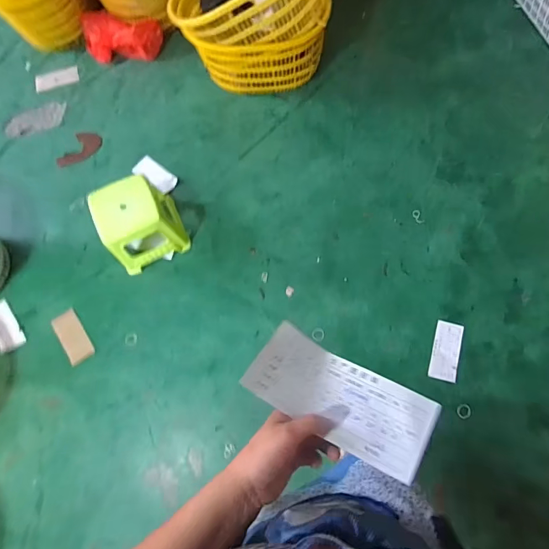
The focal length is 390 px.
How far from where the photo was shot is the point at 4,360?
5.195 feet

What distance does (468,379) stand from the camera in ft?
4.222

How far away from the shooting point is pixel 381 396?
0.428 m

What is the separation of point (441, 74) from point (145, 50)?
1.388 m

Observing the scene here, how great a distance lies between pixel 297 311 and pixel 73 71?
1.606 m

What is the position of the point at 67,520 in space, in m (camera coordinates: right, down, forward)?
(-0.668, 0.810, 1.334)

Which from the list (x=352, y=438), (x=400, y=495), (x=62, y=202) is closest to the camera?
(x=352, y=438)

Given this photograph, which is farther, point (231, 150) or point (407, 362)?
point (231, 150)

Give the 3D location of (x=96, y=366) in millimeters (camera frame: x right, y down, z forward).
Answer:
(-641, 343, 1498)

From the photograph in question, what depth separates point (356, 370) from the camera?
454 millimetres

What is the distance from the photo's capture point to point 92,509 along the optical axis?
1.336 meters

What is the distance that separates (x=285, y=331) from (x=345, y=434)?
0.136 m

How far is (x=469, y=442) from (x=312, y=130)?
139.4cm

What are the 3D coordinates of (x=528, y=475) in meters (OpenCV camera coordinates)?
(0.831, 0.655, 1.158)

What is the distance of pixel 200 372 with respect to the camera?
1.438 metres

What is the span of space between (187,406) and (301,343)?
107.5 cm

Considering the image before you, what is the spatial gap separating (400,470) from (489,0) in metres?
2.471

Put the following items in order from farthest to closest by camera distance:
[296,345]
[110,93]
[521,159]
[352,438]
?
1. [110,93]
2. [521,159]
3. [296,345]
4. [352,438]

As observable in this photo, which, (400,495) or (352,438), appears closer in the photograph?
(352,438)

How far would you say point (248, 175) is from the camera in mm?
1682

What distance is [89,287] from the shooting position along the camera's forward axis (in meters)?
1.650

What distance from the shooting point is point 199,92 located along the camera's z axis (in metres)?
1.864

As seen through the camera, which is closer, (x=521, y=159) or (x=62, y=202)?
(x=521, y=159)
